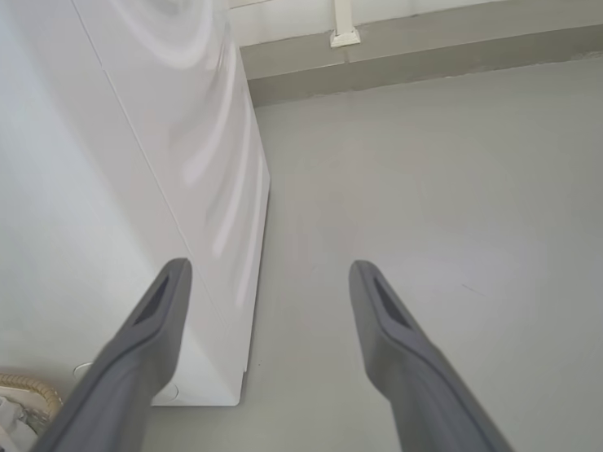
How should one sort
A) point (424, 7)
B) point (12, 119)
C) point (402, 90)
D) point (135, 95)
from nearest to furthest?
1. point (12, 119)
2. point (135, 95)
3. point (402, 90)
4. point (424, 7)

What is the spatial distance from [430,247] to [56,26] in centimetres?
53.2

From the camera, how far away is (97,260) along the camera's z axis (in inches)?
10.58

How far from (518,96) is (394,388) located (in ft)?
3.094

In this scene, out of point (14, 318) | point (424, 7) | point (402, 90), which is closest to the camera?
point (14, 318)

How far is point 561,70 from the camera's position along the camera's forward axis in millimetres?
921

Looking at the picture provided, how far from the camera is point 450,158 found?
754 mm

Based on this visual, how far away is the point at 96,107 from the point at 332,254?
447 mm

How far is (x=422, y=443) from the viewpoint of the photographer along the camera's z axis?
0.067 meters

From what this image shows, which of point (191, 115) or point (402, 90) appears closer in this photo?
point (191, 115)

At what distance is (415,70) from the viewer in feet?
3.186

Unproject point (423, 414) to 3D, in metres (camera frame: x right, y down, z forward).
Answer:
(0.020, 0.032, 0.068)

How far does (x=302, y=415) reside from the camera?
0.445 meters

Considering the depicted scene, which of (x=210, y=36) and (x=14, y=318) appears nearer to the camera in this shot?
(x=14, y=318)

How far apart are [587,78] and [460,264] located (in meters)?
0.596

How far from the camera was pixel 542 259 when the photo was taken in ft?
1.837

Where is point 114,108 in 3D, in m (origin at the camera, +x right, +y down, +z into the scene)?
(-0.116, -0.073, 0.238)

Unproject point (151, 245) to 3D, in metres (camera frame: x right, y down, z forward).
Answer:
(-0.106, 0.014, 0.274)

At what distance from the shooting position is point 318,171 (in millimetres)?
788

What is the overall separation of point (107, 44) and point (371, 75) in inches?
32.82

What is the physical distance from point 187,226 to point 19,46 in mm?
185

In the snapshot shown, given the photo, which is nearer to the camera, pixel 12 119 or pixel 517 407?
pixel 12 119

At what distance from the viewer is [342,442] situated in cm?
41.8
